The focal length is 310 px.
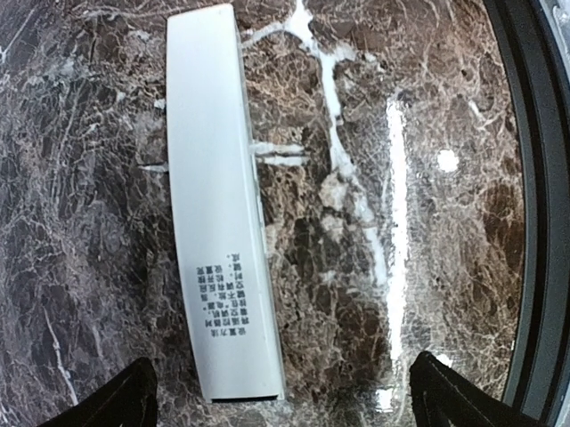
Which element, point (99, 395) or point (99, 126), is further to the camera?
point (99, 126)

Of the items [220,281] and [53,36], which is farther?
[53,36]

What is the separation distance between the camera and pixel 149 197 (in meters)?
0.125

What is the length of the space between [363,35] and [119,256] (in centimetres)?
15.3

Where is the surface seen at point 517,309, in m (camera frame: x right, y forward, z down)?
(0.116, 0.111, 0.046)

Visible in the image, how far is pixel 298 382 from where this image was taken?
0.116m

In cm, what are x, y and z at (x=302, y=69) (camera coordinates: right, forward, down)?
(1.1, 12.5, -6.4)

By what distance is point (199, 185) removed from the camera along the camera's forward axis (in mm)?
98

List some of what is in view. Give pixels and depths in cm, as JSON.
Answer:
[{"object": "remote control", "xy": [217, 205], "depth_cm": 9.7}]

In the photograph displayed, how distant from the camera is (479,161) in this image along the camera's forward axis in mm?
117

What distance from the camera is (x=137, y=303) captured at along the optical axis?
12.2 cm

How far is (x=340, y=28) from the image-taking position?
0.411 ft

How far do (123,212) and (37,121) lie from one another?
0.287ft

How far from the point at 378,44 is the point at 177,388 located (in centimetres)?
18.4

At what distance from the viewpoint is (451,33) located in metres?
0.122

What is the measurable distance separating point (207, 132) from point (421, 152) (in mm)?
88

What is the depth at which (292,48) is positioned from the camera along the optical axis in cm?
12.6

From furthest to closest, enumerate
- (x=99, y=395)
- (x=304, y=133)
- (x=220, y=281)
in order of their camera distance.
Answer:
(x=304, y=133), (x=220, y=281), (x=99, y=395)
